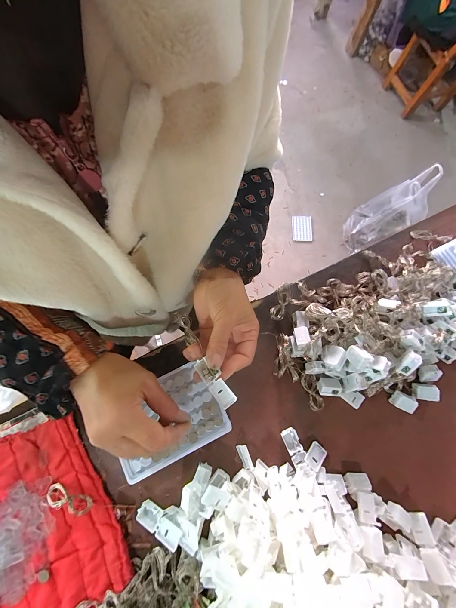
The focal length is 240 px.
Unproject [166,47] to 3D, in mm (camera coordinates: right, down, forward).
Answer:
(-31, -130, 123)

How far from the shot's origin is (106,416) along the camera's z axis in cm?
20.7

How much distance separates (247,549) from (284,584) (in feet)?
0.133

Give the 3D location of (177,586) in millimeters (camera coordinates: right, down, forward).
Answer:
(-52, 292, 251)

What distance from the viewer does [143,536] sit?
0.910 ft

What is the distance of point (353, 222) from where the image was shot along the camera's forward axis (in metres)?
1.139

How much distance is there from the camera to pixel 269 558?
9.23 inches

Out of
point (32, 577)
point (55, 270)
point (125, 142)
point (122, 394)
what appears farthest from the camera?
point (32, 577)

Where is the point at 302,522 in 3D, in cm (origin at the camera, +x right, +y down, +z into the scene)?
(7.6, 22.4, 24.8)

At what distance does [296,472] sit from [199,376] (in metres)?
0.170

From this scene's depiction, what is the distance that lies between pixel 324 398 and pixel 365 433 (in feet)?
0.223

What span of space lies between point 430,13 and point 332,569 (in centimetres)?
193.7

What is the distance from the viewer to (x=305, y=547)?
0.775 feet

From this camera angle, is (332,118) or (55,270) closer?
(55,270)

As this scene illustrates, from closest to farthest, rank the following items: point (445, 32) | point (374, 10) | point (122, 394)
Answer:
point (122, 394) → point (445, 32) → point (374, 10)

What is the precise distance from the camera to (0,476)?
11.06 inches

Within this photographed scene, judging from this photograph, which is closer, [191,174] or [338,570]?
[191,174]

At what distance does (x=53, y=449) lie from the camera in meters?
0.288

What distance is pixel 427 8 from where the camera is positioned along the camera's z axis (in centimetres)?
109.5

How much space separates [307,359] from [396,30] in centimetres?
211.5

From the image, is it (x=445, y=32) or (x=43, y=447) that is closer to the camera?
(x=43, y=447)

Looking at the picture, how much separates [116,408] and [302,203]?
50.59 inches

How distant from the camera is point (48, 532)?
266mm
